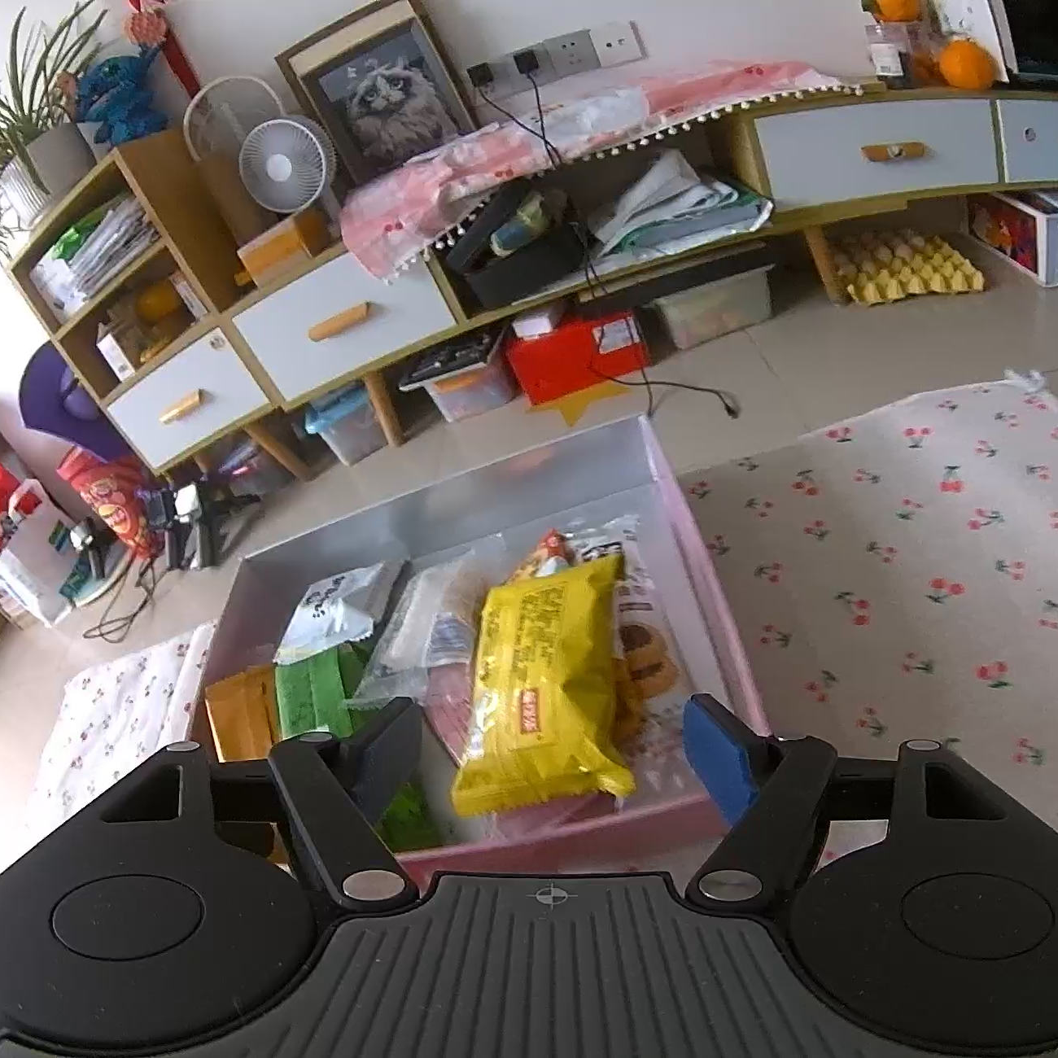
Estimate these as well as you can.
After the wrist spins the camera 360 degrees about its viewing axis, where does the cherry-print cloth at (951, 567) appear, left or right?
Right.
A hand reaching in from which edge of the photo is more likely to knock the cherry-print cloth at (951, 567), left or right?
Right.
